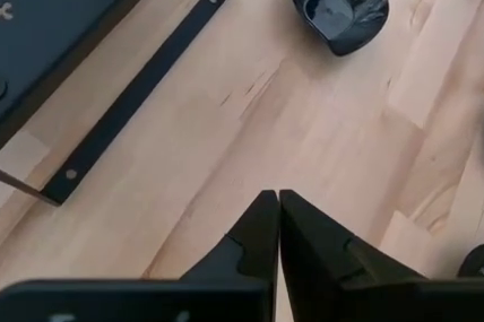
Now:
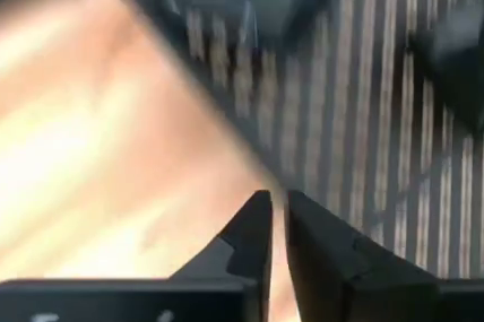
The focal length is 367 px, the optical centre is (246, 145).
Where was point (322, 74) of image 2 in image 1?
out of view
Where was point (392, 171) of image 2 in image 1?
out of view
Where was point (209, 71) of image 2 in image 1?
out of view
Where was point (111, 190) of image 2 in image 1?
out of view
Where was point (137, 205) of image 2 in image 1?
out of view
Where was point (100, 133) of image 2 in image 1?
out of view
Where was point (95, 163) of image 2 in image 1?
out of view
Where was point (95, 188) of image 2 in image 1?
out of view
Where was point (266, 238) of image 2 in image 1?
on the gripper
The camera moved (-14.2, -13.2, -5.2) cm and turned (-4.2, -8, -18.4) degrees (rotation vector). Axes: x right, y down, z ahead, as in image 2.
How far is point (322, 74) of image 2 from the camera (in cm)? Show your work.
Match in image 1: out of view, so can't triangulate
Estimated depth: about 16.6 cm
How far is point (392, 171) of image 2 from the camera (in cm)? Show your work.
Match in image 1: out of view, so can't triangulate
Estimated depth: about 16.8 cm
